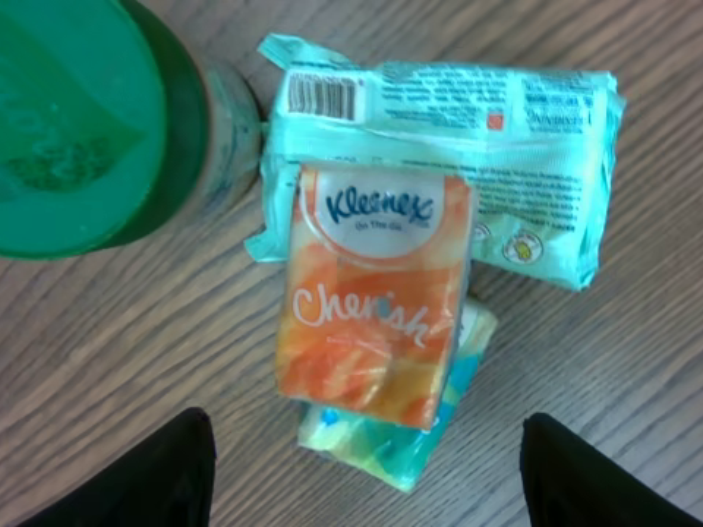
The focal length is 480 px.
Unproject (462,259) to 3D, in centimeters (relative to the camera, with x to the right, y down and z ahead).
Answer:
(3.2, -0.1, 13.4)

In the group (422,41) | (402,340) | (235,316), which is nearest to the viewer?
(402,340)

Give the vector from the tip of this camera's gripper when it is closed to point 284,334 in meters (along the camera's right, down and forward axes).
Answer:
(-0.026, -0.013, 0.053)

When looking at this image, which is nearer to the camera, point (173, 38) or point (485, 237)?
point (173, 38)

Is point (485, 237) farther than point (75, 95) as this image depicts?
Yes

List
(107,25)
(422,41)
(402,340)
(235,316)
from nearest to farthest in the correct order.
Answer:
(107,25) < (402,340) < (422,41) < (235,316)

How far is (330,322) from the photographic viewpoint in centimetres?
14.3

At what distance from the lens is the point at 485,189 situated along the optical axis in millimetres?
155

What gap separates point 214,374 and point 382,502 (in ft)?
0.305

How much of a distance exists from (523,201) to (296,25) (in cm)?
10.5

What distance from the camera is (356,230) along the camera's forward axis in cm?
13.7

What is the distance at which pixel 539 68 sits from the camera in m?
0.175

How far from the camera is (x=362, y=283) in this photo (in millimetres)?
138

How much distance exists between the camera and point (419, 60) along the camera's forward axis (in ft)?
0.578

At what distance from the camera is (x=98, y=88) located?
0.105 metres

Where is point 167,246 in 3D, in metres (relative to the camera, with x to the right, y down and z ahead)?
(-0.073, -0.007, 0.194)

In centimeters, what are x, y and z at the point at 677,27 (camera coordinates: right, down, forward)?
(12.2, -8.9, 16.9)

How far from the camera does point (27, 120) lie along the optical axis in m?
0.106

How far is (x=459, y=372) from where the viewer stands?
0.540ft

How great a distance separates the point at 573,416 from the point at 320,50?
17.7 centimetres

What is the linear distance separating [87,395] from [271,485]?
87 millimetres

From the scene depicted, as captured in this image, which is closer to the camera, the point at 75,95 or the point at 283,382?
the point at 75,95

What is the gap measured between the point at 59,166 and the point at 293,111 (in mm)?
75

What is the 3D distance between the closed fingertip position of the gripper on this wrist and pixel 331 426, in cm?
8.5

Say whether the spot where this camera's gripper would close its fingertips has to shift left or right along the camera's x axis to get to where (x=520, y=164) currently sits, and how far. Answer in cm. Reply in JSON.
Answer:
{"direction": "right", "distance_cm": 5.0}

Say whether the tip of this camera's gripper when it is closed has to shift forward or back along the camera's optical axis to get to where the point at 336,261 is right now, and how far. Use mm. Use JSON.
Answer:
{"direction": "forward", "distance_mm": 44}

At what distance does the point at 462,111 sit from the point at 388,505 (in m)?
0.168
